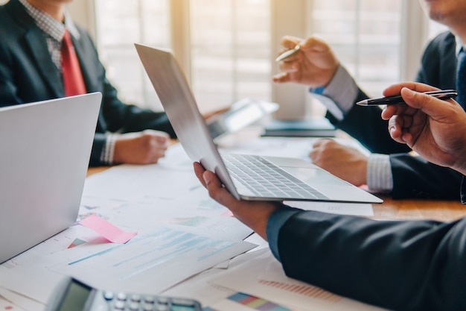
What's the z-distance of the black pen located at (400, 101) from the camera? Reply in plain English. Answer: About 98.8 cm.
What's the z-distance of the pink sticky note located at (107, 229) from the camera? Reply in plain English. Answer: About 97.1 cm.
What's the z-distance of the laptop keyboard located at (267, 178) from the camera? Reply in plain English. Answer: About 97.5 cm.
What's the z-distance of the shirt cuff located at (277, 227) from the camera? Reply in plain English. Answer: About 84.4 cm.
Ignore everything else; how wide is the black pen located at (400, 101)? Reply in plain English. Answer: The black pen located at (400, 101): about 1.1 cm.
